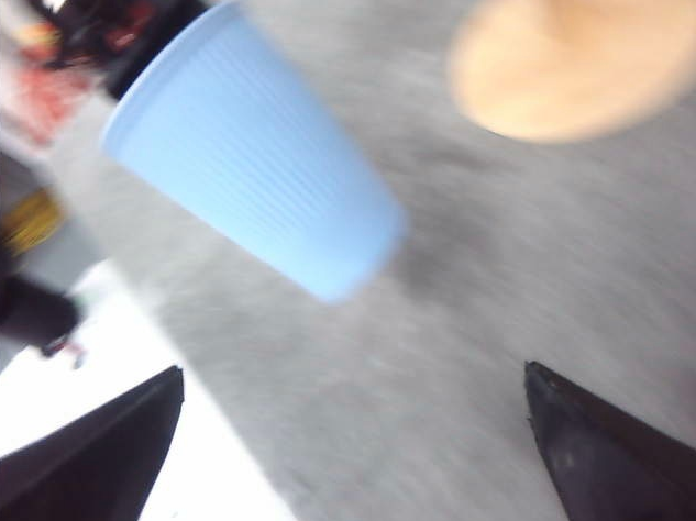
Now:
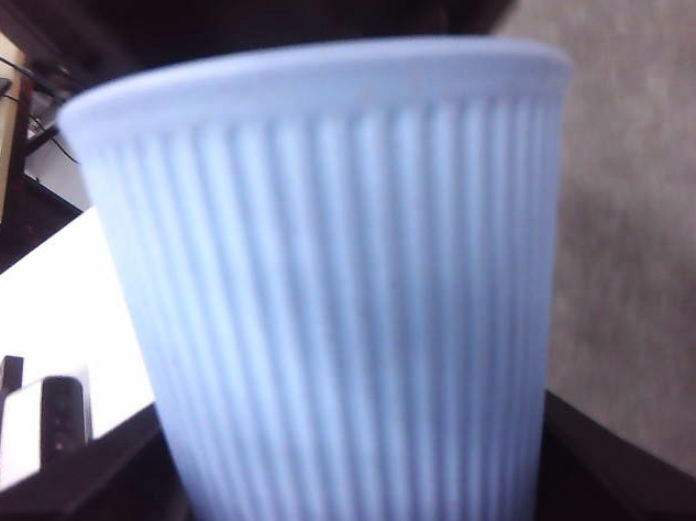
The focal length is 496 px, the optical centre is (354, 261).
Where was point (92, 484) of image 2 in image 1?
on the gripper
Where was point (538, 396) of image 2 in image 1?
on the gripper
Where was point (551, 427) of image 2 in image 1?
on the gripper
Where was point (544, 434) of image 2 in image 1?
on the gripper
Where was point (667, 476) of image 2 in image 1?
on the gripper
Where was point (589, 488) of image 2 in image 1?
on the gripper
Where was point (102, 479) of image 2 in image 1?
on the gripper
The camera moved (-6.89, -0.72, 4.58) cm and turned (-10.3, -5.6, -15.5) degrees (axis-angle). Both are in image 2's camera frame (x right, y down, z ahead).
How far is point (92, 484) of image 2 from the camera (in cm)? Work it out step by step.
Match in image 1: it moves with the camera, so can't triangulate
Depth ≈ 7.4 cm
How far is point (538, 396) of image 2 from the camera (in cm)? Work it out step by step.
Match in image 1: it moves with the camera, so can't triangulate
Depth ≈ 8.2 cm
